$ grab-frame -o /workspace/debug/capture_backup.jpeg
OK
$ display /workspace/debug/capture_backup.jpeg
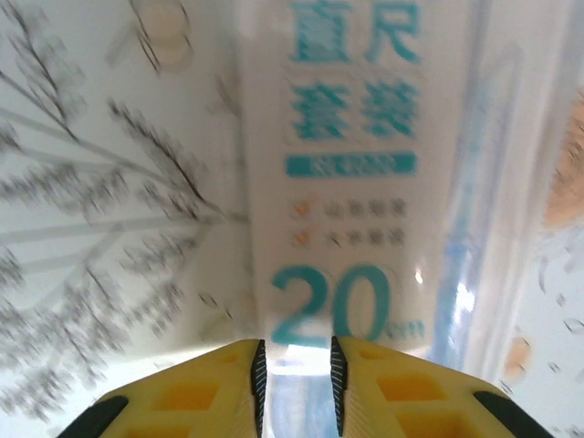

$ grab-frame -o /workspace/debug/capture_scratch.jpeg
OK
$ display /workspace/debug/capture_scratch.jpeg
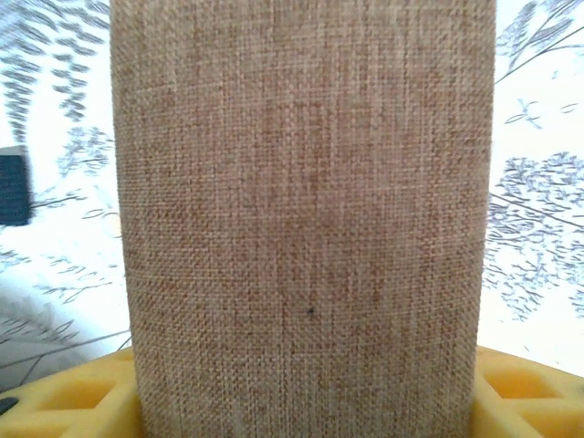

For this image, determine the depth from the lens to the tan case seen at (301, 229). 5.4 cm
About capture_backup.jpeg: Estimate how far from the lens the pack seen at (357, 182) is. 8.6 cm
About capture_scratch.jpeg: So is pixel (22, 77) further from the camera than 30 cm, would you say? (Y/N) N
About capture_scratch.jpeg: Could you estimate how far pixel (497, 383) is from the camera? 6.9 cm
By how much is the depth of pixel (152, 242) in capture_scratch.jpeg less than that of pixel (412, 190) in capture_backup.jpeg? 3.3 cm
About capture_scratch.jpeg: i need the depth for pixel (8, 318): 13.3 cm
